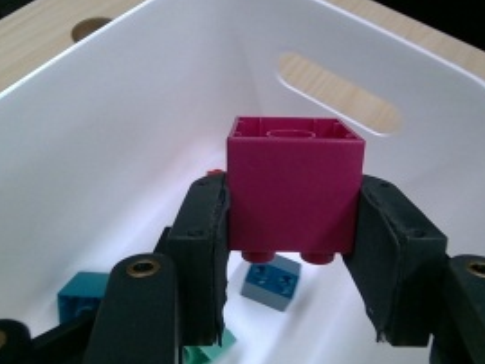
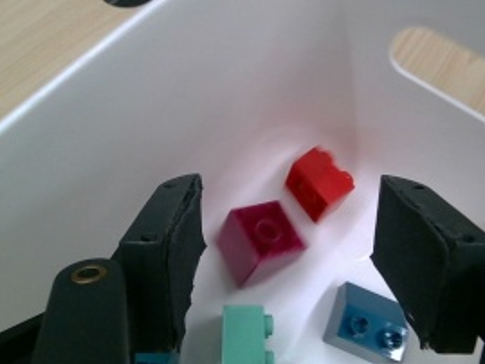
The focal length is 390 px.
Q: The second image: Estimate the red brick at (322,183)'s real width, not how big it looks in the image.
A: 3.1 centimeters
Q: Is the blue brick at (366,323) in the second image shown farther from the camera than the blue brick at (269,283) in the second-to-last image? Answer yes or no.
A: no
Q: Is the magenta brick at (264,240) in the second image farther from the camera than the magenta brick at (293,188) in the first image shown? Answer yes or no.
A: yes
